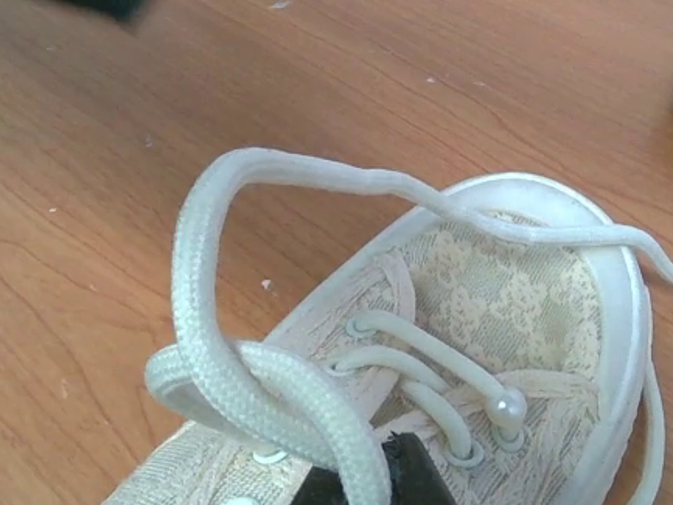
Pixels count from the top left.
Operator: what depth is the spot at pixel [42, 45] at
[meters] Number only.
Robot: 0.31
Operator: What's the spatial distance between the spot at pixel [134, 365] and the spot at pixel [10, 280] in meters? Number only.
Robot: 0.06
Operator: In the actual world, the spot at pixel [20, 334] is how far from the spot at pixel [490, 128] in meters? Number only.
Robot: 0.21
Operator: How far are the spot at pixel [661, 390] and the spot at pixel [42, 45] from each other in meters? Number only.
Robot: 0.32
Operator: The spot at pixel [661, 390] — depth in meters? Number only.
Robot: 0.20
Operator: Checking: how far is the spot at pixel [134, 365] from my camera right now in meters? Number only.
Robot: 0.21
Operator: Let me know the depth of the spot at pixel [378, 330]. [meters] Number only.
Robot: 0.15
